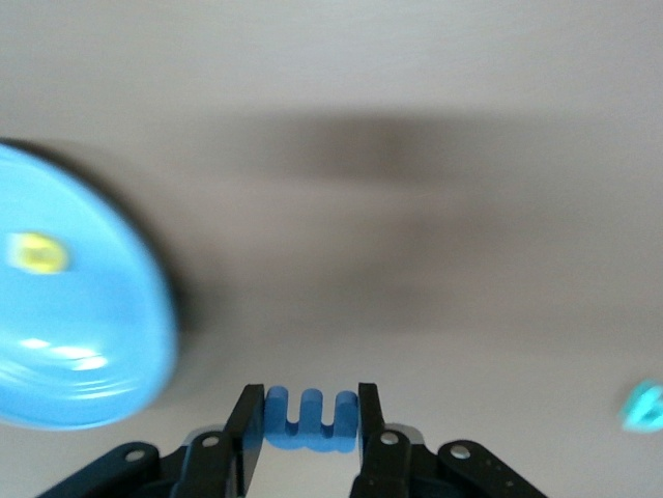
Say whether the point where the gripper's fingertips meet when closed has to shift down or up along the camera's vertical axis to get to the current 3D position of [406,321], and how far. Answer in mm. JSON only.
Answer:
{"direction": "up", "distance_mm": 21}

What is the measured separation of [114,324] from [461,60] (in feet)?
0.825

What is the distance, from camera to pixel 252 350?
26.5 centimetres

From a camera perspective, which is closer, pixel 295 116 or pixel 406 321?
pixel 295 116

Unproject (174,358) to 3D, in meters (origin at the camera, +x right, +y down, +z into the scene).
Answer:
(-0.110, 0.072, 0.274)

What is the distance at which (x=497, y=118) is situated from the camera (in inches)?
7.58

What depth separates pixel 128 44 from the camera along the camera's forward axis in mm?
193

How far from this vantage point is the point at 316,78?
7.56 inches

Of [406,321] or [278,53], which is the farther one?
[406,321]

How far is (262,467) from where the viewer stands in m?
0.315

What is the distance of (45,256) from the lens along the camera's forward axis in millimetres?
235

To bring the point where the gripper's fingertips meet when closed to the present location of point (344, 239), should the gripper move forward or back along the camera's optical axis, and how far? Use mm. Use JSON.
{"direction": "forward", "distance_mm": 62}

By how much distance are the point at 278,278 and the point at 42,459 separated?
0.280 m

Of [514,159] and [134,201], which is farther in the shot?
[134,201]

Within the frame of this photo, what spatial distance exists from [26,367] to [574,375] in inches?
14.51

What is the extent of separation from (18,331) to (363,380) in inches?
9.26

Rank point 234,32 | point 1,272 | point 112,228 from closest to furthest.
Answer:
1. point 234,32
2. point 112,228
3. point 1,272

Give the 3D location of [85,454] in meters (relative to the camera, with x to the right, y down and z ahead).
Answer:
(-0.206, 0.166, 0.328)

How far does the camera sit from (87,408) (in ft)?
0.907

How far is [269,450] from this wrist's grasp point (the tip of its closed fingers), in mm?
172

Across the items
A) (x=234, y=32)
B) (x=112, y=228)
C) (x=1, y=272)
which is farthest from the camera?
(x=1, y=272)

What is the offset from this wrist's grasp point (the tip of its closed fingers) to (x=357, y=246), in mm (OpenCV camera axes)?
(23, -66, 63)

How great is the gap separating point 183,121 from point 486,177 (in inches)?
6.23

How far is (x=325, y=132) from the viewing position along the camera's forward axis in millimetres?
202

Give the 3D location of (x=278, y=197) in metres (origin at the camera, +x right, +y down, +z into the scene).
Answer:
(-0.031, -0.030, 0.219)

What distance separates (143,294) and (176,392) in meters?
0.088

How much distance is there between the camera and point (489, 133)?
19.6 centimetres
